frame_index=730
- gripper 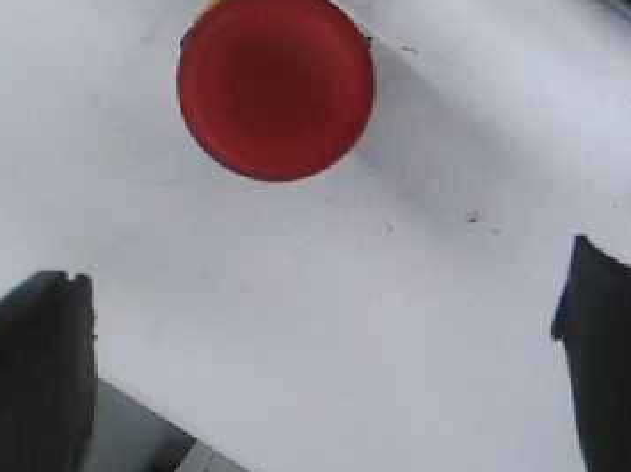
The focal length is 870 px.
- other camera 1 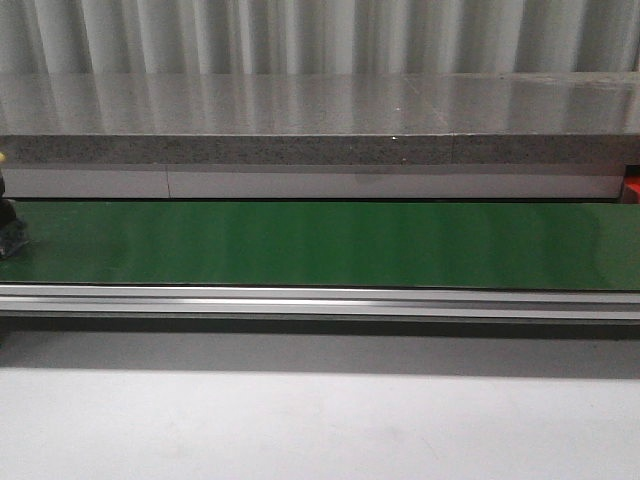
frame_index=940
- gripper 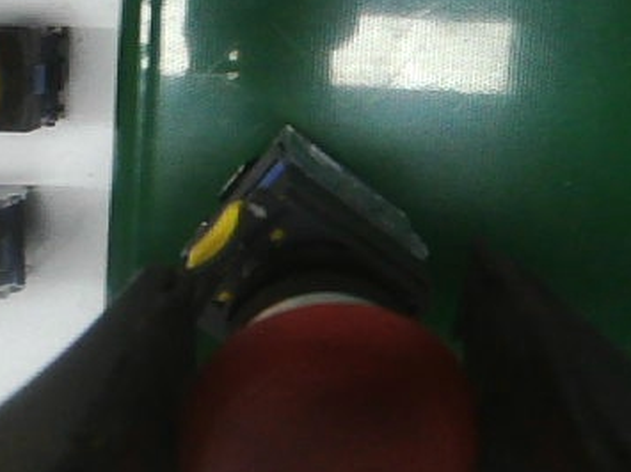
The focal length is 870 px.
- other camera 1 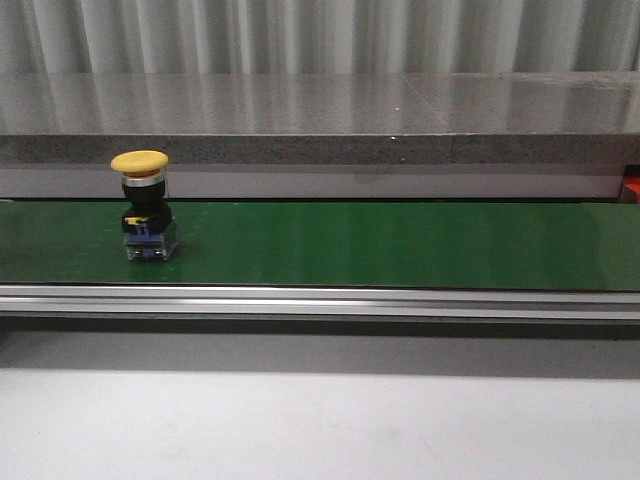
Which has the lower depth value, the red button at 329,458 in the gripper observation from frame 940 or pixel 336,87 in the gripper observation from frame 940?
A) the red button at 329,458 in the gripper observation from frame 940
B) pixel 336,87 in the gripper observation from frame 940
A
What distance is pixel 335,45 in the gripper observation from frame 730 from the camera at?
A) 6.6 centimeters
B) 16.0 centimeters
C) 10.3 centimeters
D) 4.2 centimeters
B
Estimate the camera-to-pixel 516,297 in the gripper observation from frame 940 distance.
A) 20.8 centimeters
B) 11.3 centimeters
B
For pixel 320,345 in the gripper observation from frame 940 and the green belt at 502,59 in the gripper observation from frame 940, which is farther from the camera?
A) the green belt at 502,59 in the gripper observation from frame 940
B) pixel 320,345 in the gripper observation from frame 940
A
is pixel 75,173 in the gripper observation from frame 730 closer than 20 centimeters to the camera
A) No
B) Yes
A
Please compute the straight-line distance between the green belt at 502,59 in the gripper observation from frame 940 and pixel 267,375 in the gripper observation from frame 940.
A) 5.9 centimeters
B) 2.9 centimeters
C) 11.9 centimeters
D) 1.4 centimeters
C
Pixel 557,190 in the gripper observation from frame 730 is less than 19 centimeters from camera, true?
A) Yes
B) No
B
